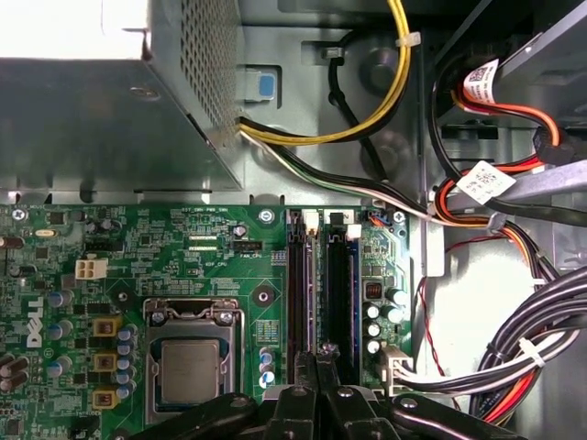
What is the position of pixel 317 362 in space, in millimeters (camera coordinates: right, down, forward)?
(9, 50, 131)

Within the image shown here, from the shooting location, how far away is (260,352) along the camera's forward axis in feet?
0.640

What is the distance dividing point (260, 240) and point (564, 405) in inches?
8.22

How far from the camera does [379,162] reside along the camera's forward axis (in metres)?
0.211

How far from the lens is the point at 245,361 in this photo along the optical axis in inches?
7.65

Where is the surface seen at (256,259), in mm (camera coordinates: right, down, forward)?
(-19, 19, 198)

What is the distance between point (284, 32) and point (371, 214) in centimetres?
12.1

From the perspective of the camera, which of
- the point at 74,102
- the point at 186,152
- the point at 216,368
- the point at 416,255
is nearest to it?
the point at 74,102

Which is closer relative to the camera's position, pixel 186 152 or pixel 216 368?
pixel 186 152

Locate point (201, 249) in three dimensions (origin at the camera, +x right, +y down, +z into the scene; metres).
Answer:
(-0.049, 0.013, 0.197)

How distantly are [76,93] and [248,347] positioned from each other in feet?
0.512

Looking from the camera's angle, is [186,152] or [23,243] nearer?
[186,152]

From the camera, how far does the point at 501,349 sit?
0.510ft

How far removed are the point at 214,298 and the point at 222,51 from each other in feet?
0.399

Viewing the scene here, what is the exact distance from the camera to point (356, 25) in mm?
213

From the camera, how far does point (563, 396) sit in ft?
0.713

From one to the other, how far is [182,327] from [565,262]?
18.4 centimetres

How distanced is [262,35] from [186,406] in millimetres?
213

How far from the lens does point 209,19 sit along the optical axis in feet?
0.358

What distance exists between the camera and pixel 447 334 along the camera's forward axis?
212mm

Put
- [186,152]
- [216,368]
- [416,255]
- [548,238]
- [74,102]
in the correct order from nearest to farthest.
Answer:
[74,102] → [186,152] → [548,238] → [216,368] → [416,255]

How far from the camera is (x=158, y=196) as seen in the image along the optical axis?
0.662 feet

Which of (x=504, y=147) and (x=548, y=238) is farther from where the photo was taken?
(x=504, y=147)
